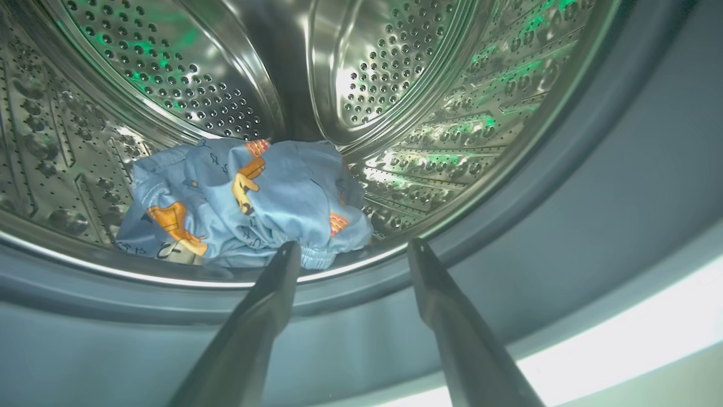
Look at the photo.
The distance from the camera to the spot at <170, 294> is 17.4 centimetres.
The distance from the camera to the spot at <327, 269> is 19.3 centimetres.
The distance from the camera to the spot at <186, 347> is 15.4 centimetres.
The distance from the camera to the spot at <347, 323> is 16.5 centimetres.
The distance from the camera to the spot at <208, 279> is 18.2 centimetres.
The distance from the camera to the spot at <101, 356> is 13.5 centimetres.
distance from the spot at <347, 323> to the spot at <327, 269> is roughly 4.2 centimetres
